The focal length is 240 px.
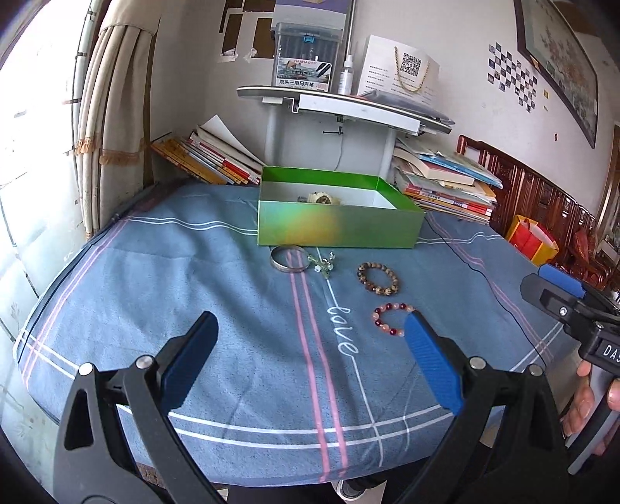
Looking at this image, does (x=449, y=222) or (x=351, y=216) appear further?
(x=449, y=222)

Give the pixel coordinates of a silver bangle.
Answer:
[289, 259]

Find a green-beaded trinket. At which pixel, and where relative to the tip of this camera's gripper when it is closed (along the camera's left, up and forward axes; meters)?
(324, 264), offset (-0.020, 0.010, 0.192)

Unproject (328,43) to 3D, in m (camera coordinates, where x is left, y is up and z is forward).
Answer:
(-0.044, 0.463, 0.397)

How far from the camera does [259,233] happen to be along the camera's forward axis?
342 millimetres

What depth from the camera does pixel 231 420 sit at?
0.142m

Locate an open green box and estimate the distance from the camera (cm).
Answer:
(337,227), 35.6 cm

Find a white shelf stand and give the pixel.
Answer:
[349, 109]

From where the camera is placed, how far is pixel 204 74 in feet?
1.650

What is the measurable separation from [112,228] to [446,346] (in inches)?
19.84

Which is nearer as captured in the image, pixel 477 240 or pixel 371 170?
pixel 477 240

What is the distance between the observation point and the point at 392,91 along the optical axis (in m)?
0.501

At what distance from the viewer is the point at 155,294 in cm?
23.6

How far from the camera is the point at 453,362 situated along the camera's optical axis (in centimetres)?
6.6

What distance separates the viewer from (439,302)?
0.949 ft

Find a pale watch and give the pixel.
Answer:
[322, 199]

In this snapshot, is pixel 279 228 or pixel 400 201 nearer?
pixel 279 228

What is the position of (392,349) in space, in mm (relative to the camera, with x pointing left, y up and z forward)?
(-86, -107, 221)

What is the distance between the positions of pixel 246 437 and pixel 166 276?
0.715ft

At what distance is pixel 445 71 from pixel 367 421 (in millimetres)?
959

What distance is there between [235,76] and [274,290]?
614mm

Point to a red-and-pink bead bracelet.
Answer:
(391, 320)

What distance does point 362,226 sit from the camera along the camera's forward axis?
1.188ft
